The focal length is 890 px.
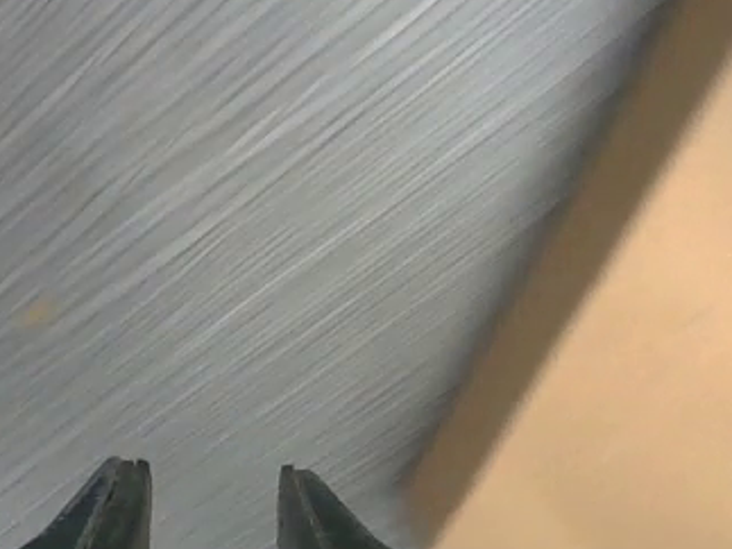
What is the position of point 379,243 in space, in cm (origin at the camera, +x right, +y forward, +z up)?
(0.3, 24.9, 0.8)

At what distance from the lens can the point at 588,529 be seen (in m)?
0.274

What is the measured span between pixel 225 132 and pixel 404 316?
0.247 feet

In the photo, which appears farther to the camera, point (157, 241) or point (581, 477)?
point (581, 477)

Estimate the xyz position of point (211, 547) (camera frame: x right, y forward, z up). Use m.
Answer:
(-0.051, 0.286, -0.091)

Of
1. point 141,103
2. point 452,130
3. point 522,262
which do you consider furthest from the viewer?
point 522,262

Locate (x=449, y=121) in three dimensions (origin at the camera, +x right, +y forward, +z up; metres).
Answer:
(0.020, 0.238, 0.038)

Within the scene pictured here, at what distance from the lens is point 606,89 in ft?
0.799

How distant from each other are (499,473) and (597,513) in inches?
1.39

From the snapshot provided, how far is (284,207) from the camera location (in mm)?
238

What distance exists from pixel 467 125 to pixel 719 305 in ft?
0.260

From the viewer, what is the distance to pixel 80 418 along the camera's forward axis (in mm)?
252

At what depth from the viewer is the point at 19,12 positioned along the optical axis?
7.93 inches

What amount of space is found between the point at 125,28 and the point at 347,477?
0.500 feet

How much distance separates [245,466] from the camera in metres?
0.273

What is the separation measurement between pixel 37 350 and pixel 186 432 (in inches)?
2.04

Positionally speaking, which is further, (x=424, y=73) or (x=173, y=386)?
(x=173, y=386)

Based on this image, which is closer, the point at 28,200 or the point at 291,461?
the point at 28,200

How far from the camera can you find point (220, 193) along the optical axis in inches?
9.14

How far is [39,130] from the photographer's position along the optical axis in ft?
0.701

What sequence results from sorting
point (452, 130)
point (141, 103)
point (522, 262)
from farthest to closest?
point (522, 262), point (452, 130), point (141, 103)

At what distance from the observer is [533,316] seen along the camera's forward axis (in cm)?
25.5

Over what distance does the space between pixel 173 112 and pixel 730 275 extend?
14.5 cm
